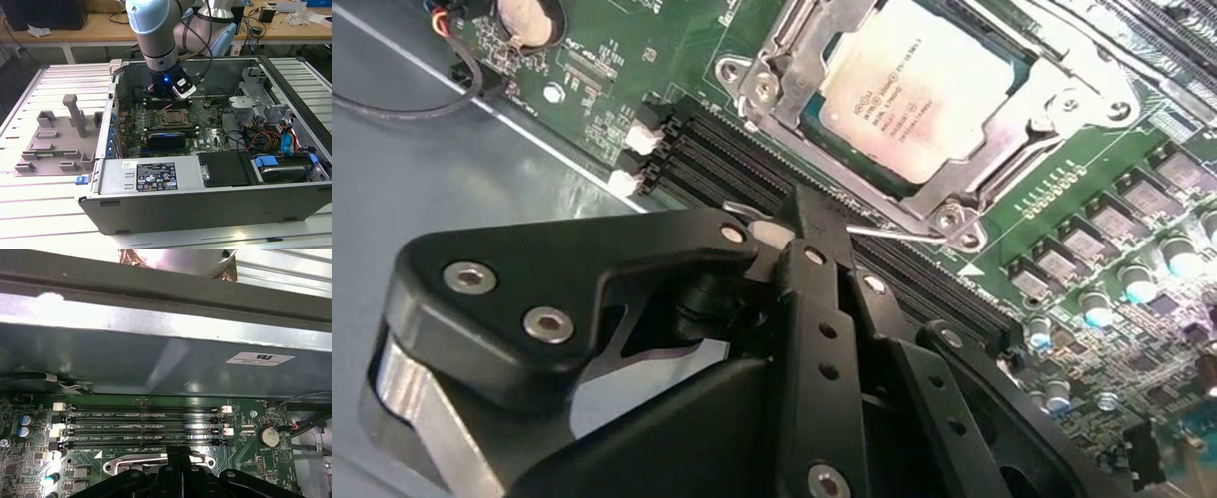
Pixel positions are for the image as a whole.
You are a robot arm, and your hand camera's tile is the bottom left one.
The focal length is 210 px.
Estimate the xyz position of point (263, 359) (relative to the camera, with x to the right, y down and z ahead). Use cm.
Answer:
(5.1, -0.9, 10.6)

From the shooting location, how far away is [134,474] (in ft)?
0.329

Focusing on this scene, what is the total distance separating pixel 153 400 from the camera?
0.200 metres

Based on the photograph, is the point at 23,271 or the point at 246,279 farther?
the point at 246,279

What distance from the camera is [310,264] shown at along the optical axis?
13.01 inches

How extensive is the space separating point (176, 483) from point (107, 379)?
8.7cm

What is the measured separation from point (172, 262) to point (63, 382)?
0.183m

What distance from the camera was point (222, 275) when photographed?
274 millimetres

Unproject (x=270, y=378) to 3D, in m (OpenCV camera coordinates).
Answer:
(0.073, 0.001, 0.142)

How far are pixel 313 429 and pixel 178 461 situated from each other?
0.223 m

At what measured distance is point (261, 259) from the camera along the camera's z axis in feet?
1.026

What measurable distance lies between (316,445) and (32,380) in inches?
11.92

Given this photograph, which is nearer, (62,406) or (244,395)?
(62,406)

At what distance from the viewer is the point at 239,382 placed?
151mm

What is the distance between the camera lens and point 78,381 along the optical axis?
155 millimetres

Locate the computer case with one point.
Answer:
(155,358)

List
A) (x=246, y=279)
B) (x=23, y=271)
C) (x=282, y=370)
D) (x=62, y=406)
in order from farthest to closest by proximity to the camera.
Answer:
(x=246, y=279) > (x=62, y=406) > (x=282, y=370) > (x=23, y=271)

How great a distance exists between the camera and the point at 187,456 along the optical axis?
130 mm
